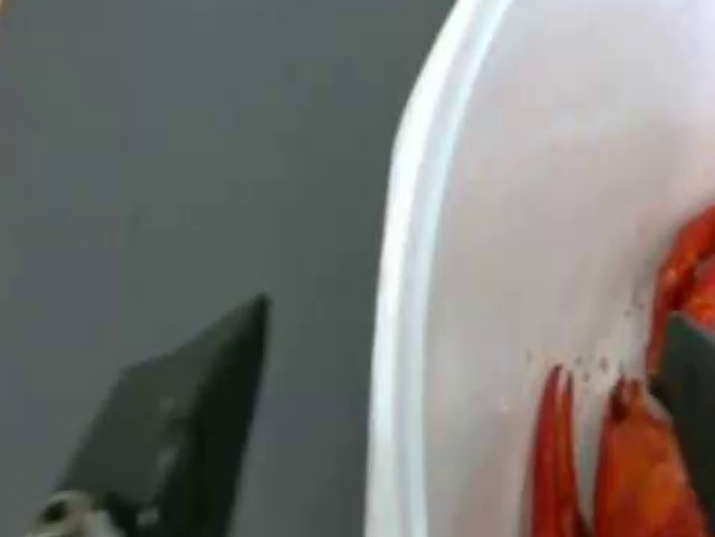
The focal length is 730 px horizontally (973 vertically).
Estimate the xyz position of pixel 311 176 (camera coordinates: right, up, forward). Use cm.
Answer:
(-1.5, 2.2, 24.7)

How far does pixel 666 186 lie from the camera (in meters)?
0.194

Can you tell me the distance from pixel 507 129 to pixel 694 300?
0.242 ft

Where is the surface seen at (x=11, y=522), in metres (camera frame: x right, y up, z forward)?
(-0.092, -0.051, 0.194)

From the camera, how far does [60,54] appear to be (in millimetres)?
291

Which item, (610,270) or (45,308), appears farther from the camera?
(45,308)

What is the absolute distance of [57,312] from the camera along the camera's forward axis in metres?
0.228

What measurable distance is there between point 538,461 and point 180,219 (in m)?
0.131

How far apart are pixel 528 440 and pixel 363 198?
0.291ft

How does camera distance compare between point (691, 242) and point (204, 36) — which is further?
point (204, 36)

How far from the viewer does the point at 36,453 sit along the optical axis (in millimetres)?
203

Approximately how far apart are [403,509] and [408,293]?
3.1cm

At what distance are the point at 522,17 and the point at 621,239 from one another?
64mm

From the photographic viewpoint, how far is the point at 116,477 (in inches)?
3.65

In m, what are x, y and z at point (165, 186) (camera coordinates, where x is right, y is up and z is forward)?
(-0.064, 0.020, 0.251)

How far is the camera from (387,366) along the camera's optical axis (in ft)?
0.394

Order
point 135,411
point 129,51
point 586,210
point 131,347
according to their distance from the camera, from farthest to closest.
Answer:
point 129,51, point 131,347, point 586,210, point 135,411

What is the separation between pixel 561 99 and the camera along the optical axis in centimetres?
16.7

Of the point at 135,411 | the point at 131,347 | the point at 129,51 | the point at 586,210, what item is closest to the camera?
the point at 135,411

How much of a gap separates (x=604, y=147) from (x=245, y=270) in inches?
4.33

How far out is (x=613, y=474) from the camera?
16.7cm

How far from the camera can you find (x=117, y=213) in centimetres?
24.7
